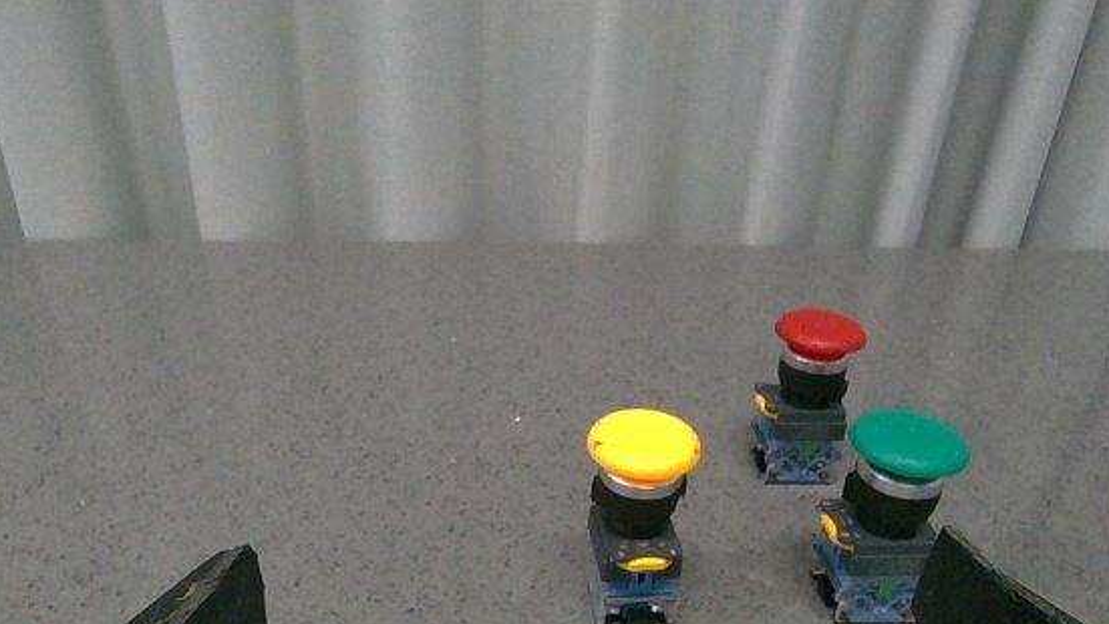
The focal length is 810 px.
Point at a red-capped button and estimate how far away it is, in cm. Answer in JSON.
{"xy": [820, 335], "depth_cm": 34.8}
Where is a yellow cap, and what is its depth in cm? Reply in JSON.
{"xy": [647, 445], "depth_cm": 27.1}
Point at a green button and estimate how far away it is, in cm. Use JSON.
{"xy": [904, 443], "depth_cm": 27.4}
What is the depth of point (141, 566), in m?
0.327
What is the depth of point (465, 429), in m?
0.419
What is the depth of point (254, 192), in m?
0.663
